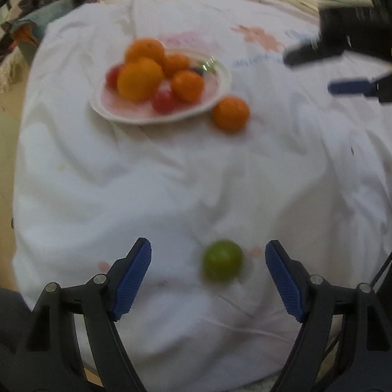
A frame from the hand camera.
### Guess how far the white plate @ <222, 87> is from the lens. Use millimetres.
210 mm

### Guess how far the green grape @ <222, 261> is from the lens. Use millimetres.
128 mm

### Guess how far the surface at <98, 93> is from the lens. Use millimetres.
203 mm

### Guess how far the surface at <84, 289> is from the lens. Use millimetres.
65 mm

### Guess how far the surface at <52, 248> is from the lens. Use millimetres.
133 mm

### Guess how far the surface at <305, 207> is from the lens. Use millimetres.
155 mm

